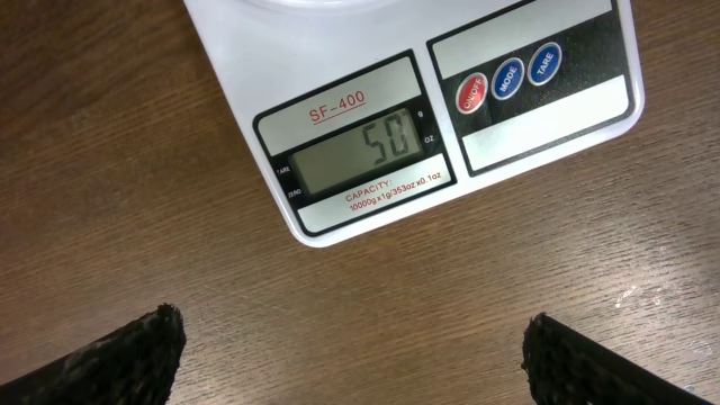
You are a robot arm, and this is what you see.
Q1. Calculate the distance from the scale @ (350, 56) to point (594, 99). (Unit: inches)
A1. 3.8 inches

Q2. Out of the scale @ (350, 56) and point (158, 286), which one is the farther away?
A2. point (158, 286)

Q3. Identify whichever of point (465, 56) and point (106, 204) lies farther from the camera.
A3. point (106, 204)

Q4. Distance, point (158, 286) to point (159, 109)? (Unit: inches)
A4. 3.4 inches

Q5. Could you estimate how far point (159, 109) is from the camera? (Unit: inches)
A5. 6.6 inches

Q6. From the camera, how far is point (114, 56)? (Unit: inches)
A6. 6.5 inches

